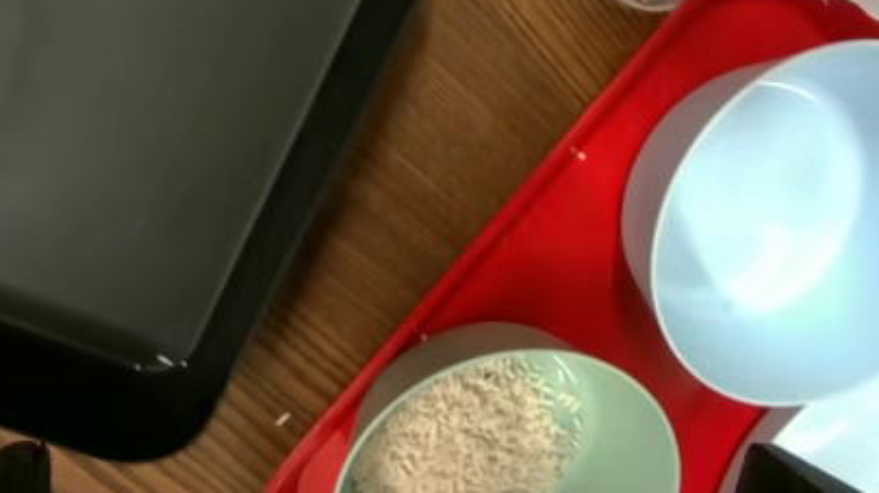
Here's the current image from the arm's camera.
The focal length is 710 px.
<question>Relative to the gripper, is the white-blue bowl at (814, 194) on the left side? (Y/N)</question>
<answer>N</answer>
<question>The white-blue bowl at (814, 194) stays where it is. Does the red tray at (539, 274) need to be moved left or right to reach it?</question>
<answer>right</answer>
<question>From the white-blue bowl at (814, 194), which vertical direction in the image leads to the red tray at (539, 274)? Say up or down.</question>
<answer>down</answer>
